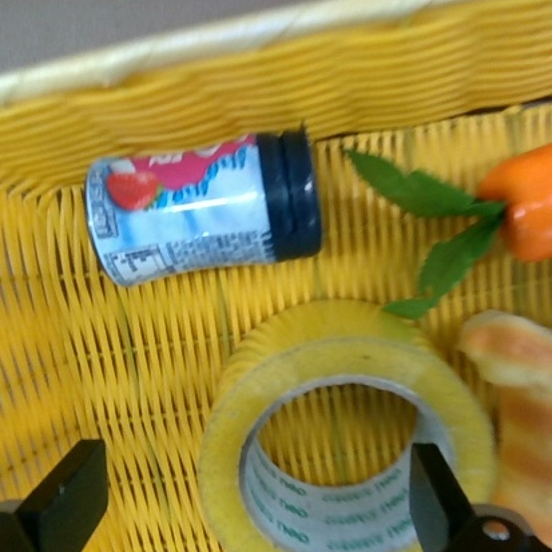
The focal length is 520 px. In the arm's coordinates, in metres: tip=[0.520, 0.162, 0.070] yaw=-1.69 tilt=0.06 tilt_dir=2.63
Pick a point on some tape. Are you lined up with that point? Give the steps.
Tape: pixel (289, 531)
Where the gripper would land: (268, 418)
Gap right in the picture ≈ 0.006 m
Gap up in the picture ≈ -0.057 m
Picture right, in the arm's axes = (cos(yaw), sin(yaw)) = (cos(-1.69), sin(-1.69)) = (-0.119, -0.993)
Picture up, in the arm's axes = (-sin(yaw), cos(yaw)) = (0.993, -0.119)
Move = gap right × picture right + gap up × picture up = 0.006 × (-0.119, -0.993) + (-0.057) × (0.993, -0.119) = (-0.057, 0.001) m
Goal = tip + move = (0.520, 0.162) + (-0.057, 0.001) = (0.463, 0.163) m
Distance to move = √((-0.057)² + 0.001²) = 0.057 m
Lined up (within 0.02 m)? 0.057 ≥ 0.02, so no
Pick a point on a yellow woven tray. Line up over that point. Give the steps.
Yellow woven tray: pixel (22, 354)
Where the gripper would land: (268, 418)
Gap right in the picture ≈ -0.104 m
Gap up in the picture ≈ 0.016 m
Picture right, in the arm's axes = (cos(yaw), sin(yaw)) = (cos(-1.69), sin(-1.69)) = (-0.119, -0.993)
Picture up, in the arm's axes = (-sin(yaw), cos(yaw)) = (0.993, -0.119)
Move = gap right × picture right + gap up × picture up = -0.104 × (-0.119, -0.993) + 0.016 × (0.993, -0.119) = (0.028, 0.101) m
Goal = tip + move = (0.520, 0.162) + (0.028, 0.101) = (0.548, 0.263) m
Distance to move = √(0.028² + 0.101²) = 0.105 m
Lined up already (within 0.02 m)? 0.105 ≥ 0.02, so no
